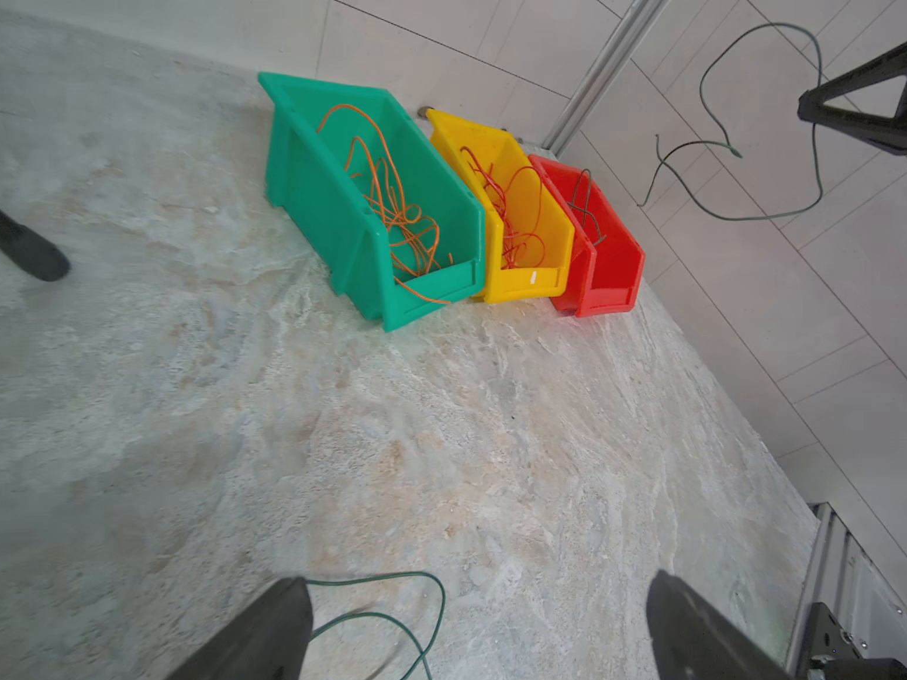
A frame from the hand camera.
the green bin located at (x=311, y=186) separation from fingertips: 28.0 cm
